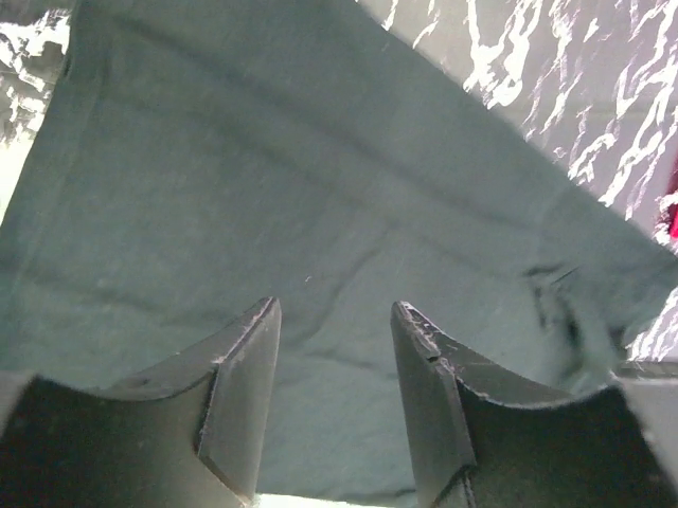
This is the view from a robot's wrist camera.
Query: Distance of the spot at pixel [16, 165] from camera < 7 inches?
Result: No
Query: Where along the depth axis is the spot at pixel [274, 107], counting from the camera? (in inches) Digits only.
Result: 10.3
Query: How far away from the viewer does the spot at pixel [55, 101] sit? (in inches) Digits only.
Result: 8.4
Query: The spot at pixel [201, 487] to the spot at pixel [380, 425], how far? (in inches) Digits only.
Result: 13.4
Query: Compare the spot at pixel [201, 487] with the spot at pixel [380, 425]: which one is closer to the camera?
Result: spot at pixel [201, 487]
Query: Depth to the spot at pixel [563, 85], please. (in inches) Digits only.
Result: 14.0
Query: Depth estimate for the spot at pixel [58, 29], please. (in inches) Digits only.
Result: 8.1
